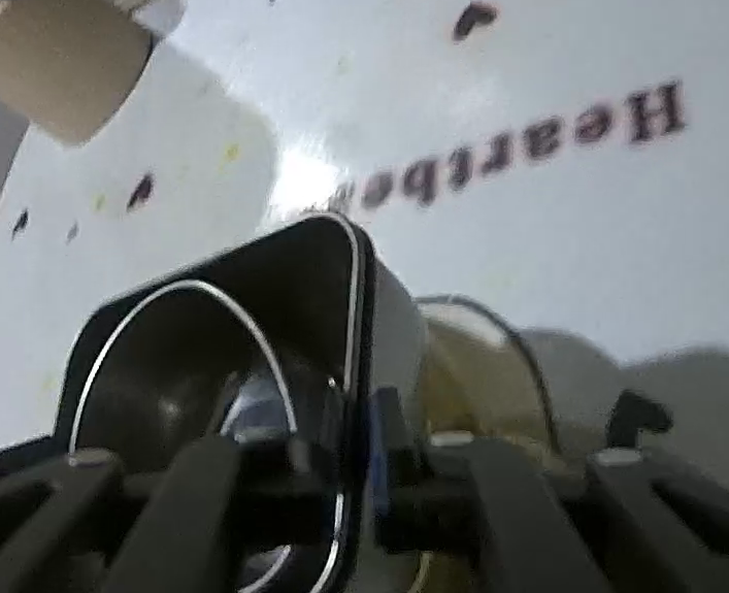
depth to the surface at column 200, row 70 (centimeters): 56
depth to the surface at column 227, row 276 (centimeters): 18
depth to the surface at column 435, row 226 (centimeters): 34
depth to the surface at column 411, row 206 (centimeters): 36
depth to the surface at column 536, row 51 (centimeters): 35
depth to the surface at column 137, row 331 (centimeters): 19
